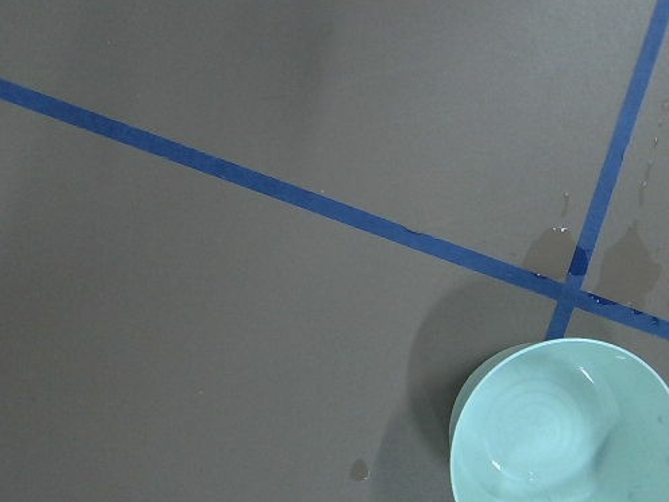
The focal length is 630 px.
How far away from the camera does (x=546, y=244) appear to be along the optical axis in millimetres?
345

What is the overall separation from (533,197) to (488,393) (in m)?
0.109

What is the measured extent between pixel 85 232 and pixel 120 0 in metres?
0.123

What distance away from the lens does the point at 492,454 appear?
1.125ft

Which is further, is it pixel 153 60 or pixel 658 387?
pixel 153 60

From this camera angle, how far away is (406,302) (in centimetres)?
34.2

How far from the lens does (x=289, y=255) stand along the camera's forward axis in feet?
1.107

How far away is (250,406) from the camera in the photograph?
34.0cm

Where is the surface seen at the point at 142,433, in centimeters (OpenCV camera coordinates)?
(-10.3, 9.8, 33.8)

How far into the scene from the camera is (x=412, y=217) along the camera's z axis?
34.0 cm

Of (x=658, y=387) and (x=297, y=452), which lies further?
(x=297, y=452)

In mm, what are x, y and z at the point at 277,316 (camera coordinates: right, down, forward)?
(-31, 35, 339)

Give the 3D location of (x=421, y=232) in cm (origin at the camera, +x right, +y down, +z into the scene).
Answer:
(4.7, -1.0, 34.1)

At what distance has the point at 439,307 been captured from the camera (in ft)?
1.127

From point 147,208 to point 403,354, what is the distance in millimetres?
159

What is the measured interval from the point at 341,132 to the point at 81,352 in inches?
7.14

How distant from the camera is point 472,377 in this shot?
32.7 cm

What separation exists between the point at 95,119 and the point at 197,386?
15.2 cm

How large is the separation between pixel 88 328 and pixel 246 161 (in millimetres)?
122

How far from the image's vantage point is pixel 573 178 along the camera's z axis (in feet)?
1.129
